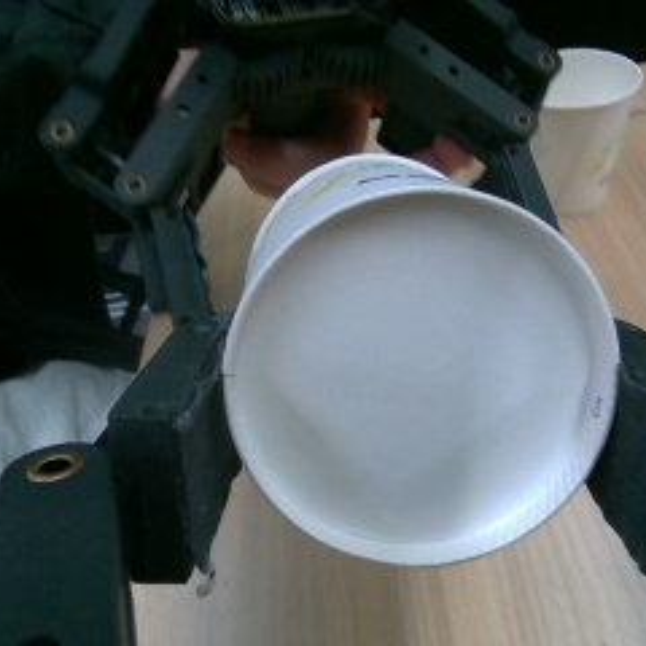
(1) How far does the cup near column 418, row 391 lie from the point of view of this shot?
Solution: about 8.1 centimetres
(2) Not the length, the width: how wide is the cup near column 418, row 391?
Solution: about 5.3 centimetres
